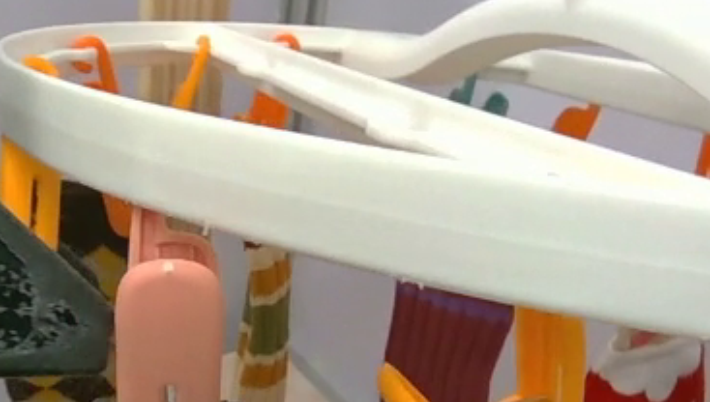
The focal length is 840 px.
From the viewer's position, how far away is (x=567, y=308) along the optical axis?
4.24 inches

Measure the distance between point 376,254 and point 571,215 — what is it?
2.5 cm

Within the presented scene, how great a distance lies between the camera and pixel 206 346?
0.11 metres

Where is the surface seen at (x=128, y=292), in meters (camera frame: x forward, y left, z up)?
(0.110, 0.031, -0.012)

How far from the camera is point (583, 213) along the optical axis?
0.343 ft

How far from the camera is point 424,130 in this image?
17.7 centimetres

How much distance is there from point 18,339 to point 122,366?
0.072 feet

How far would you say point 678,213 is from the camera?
0.335ft

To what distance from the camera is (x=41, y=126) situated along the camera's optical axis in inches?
5.58

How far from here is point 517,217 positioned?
10.6 cm

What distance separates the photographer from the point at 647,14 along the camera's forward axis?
0.774 ft

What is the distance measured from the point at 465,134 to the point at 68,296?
0.08 meters

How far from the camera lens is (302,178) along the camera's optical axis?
0.379 ft

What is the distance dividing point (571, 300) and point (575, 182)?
1.4cm

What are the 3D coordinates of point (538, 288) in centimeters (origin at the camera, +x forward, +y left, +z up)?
(10.8, -2.2, -1.1)

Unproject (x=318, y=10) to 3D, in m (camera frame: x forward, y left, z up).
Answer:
(0.777, 0.036, 0.168)
